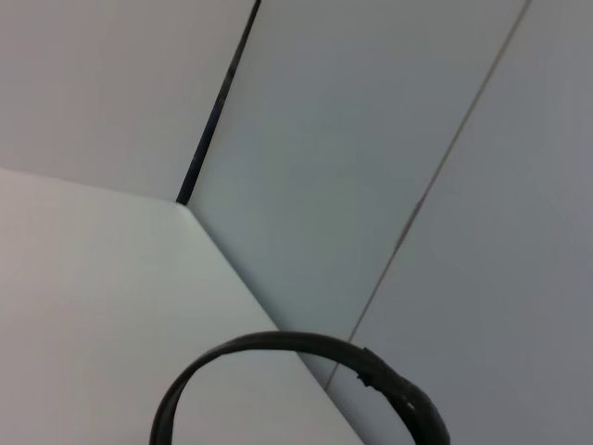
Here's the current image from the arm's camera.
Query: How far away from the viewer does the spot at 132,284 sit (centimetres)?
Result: approximately 58 cm
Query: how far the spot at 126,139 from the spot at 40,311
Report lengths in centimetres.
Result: approximately 33 cm
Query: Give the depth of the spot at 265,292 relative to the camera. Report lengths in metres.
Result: approximately 0.66 m
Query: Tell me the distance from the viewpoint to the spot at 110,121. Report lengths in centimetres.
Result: approximately 72 cm
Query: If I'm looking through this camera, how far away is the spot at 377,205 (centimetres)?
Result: approximately 53 cm
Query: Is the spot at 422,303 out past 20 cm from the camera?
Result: yes
